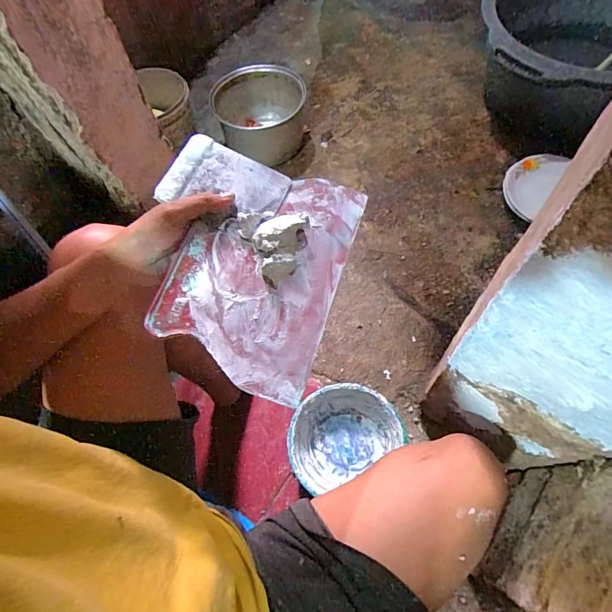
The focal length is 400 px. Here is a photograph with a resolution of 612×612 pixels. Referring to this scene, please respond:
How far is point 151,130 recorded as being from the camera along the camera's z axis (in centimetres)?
75.5

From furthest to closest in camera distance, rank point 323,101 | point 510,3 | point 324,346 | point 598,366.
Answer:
point 323,101, point 510,3, point 324,346, point 598,366

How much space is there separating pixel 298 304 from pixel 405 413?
1.682 feet

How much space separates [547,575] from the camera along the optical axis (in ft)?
1.342

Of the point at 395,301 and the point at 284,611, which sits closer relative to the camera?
the point at 284,611

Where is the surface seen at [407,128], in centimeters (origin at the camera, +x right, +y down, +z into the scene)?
(28.2, -49.4, 112.4)

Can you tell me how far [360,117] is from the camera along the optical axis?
1.150 metres

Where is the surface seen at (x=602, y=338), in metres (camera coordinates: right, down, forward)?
(0.194, 0.021, 0.265)

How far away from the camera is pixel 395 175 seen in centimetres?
107.7

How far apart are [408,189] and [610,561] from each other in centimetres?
88.7

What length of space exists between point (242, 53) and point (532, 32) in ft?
3.160

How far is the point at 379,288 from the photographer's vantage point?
0.908 metres

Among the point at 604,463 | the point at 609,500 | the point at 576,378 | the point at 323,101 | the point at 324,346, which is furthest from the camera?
the point at 323,101

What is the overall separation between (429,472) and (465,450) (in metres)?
0.052

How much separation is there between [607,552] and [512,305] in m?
0.230

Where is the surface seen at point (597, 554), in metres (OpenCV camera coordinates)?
(0.255, 0.217, 0.353)

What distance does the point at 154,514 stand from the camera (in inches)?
13.81

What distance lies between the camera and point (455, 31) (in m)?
1.228

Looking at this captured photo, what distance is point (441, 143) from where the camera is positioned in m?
1.103

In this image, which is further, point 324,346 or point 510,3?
point 510,3

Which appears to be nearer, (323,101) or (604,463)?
(604,463)

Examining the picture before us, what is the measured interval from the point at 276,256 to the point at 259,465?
21.27 inches

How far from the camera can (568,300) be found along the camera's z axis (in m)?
0.258
